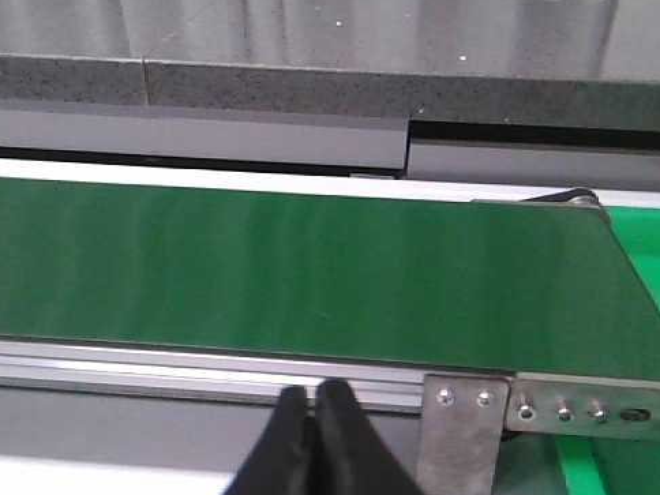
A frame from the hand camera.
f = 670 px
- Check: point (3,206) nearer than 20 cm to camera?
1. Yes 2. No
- 2.
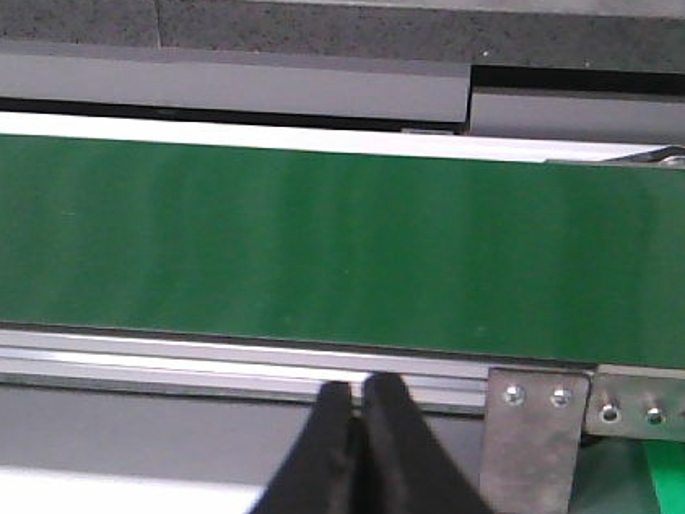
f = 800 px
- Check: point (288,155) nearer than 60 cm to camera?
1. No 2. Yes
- 2.
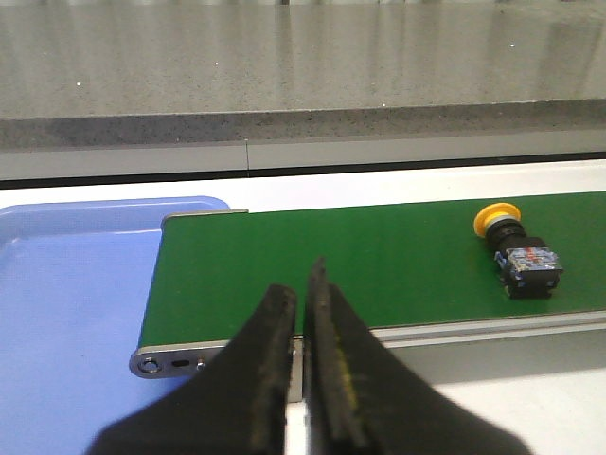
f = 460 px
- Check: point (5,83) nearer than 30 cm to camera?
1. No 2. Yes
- 1.
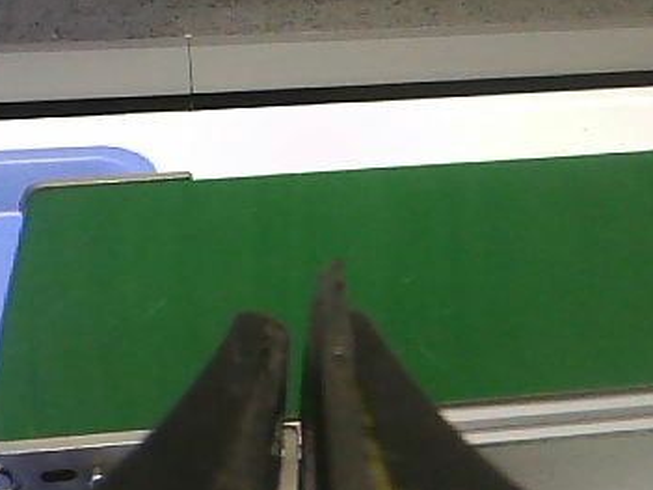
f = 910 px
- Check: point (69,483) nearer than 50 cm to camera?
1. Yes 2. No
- 1.
